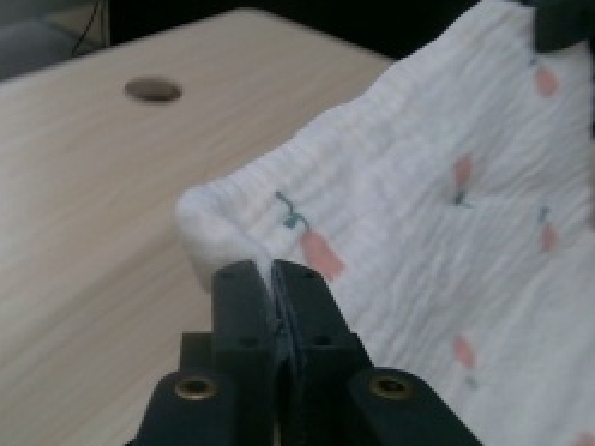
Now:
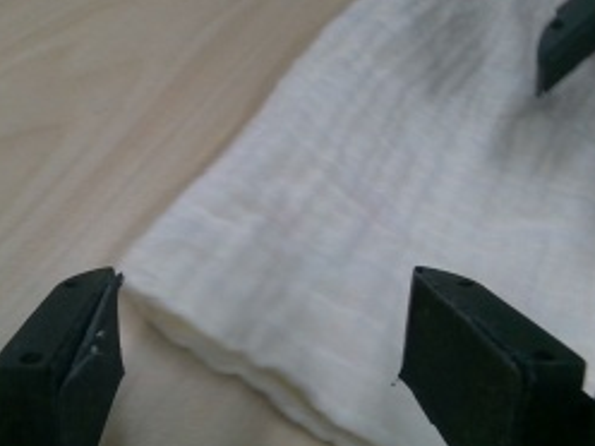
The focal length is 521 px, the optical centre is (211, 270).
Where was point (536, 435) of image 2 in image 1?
on the gripper
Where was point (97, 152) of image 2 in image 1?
out of view
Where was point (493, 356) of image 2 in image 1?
on the gripper
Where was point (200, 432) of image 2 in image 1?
out of view
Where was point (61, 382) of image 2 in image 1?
on the gripper
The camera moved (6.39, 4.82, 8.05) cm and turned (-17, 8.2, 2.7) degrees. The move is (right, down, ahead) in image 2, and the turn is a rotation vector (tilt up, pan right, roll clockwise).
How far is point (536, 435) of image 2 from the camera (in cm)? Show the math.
Same point in image 1: it moves with the camera, so can't triangulate
Estimated depth ≈ 6.5 cm
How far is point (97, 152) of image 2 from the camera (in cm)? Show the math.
Same point in image 1: out of view, so can't triangulate
Estimated depth ≈ 15.4 cm
